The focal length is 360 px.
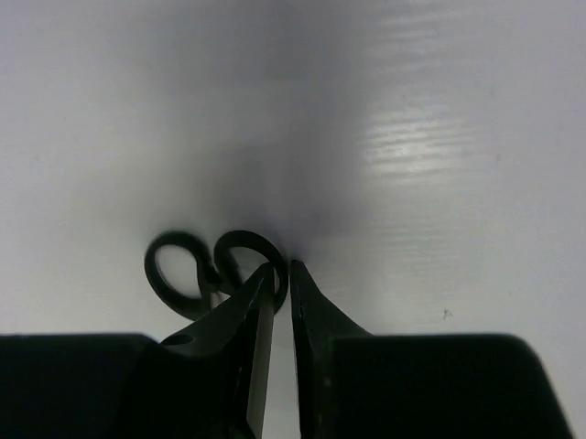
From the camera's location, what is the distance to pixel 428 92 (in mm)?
105

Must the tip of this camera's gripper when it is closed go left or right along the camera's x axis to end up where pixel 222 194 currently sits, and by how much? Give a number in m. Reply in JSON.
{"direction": "left", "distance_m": 0.022}

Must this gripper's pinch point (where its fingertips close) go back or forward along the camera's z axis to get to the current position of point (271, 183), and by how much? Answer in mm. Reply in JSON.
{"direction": "back", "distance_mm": 21}

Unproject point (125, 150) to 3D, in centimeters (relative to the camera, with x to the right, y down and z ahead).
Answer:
(-5.9, -2.5, 12.5)

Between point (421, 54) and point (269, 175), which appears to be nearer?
point (421, 54)

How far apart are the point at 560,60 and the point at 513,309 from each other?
0.103 m

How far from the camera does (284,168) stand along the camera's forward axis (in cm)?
12.4

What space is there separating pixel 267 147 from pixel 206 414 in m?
0.081

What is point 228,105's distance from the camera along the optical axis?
113mm

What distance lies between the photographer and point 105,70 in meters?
0.109

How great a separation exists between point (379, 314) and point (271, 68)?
115 mm

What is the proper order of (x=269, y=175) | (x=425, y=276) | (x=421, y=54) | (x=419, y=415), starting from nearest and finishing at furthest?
1. (x=419, y=415)
2. (x=421, y=54)
3. (x=269, y=175)
4. (x=425, y=276)

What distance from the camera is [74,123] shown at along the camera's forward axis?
121 millimetres

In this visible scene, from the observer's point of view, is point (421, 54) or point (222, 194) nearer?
point (421, 54)

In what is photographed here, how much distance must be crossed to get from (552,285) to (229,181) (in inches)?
5.31

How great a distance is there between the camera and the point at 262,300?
14.5 cm

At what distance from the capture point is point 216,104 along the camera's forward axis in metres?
0.113

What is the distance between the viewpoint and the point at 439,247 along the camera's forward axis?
138mm

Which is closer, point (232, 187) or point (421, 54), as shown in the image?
point (421, 54)

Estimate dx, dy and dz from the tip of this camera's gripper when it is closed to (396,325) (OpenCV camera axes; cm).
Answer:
(5.2, 2.9, 1.9)

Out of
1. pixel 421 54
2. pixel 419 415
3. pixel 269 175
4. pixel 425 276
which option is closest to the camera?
pixel 419 415

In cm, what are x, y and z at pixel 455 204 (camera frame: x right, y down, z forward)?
(5.6, -0.6, 12.6)

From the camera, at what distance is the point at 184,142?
0.121 m

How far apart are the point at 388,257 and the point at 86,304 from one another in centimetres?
14.9

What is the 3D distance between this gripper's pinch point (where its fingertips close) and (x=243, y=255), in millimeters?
17

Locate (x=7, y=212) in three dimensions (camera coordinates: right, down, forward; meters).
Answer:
(-0.119, -0.004, 0.148)

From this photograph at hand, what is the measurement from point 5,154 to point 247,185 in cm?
9.0
